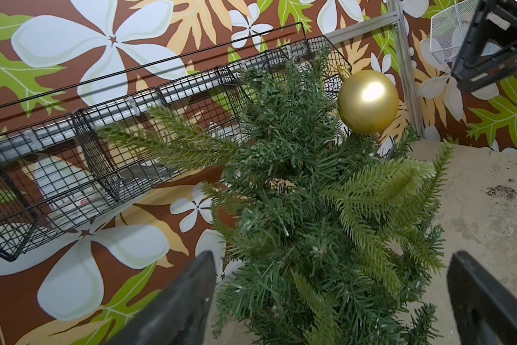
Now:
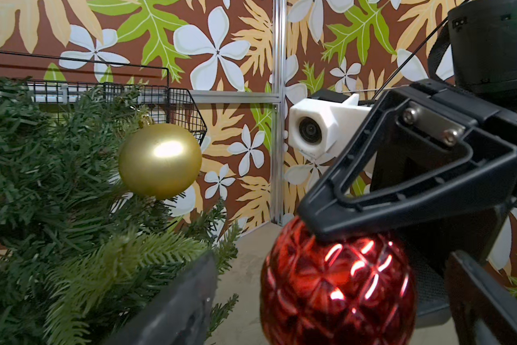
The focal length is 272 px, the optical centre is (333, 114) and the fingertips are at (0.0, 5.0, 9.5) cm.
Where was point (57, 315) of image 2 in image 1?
[348, 221]
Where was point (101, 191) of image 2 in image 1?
[332, 134]
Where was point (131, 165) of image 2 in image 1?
[351, 110]
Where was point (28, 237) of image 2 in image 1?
[300, 174]
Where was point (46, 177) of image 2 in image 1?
[299, 132]
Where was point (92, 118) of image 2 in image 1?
[303, 82]
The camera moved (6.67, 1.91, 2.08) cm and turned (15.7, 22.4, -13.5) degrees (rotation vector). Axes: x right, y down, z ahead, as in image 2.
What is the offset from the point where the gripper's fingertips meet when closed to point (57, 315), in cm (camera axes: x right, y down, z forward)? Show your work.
Same point in image 1: (348, 221)
Lens distortion: small
Corrected for the turn = (348, 221) rotated by (-15.7, -22.4, 13.5) degrees = (187, 321)
Shift in x = 187 - 57 = 130 px
Pixels from centre = 187 - 333 = -146 px
Depth = (focal length * move right - pixels from centre * move ahead) / shift = (272 * 6.67 - (-146) * 2.08) / 130 = (1814.24 - (-303.68)) / 130 = 2117.92 / 130 = 16.3 cm
Right of the camera ~ -16.7 cm
Down from the camera ~ 11.4 cm
From the fingertips = (right, down, depth) - fingertips = (-16.7, 11.4, 16.3) - (0.0, 5.0, 9.5) = (-16.7, 6.4, 6.8) cm
Between the fingers? no
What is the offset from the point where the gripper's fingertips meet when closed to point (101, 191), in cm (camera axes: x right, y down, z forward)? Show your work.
Same point in image 1: (332, 134)
Lens distortion: small
Corrected for the turn = (332, 134) rotated by (-15.7, -22.4, 13.5) degrees = (201, 203)
Shift in x = 201 - 101 = 100 px
Pixels from centre = 201 - 333 = -132 px
Depth = (focal length * move right - pixels from centre * move ahead) / shift = (272 * 6.67 - (-132) * 2.08) / 100 = (1814.24 - (-274.56)) / 100 = 2088.8 / 100 = 20.9 cm
Right of the camera ~ -17.9 cm
Down from the camera ~ 5.5 cm
From the fingertips = (right, down, depth) - fingertips = (-17.9, 5.5, 20.9) - (0.0, 5.0, 9.5) = (-17.9, 0.5, 11.4) cm
Between the fingers? no
